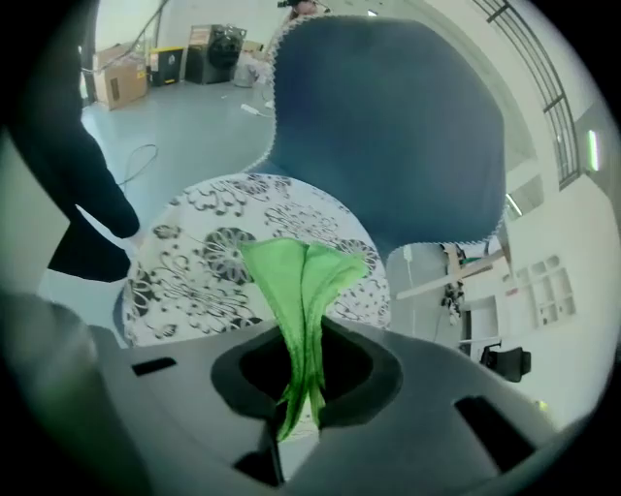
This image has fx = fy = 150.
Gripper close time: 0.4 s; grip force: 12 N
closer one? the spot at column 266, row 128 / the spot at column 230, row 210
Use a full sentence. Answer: Between the spot at column 266, row 128 and the spot at column 230, row 210, the one closer to the camera is the spot at column 230, row 210.
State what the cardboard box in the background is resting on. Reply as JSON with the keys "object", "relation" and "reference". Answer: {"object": "cardboard box", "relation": "on", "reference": "floor"}
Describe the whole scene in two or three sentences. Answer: A gripper holds a green cloth above a chair with a white seat in a black floral pattern and a dark blue backrest. Behind it is a bright room with a pale floor and white walls, with a cardboard box and other items in the background. A person's dark-clothed leg appears to be on the left.
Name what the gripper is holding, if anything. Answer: A green cloth
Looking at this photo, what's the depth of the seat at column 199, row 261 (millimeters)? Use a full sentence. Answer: In this image, the depth of the seat at column 199, row 261 is roughly 144 millimeters.
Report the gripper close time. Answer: 0.4 s
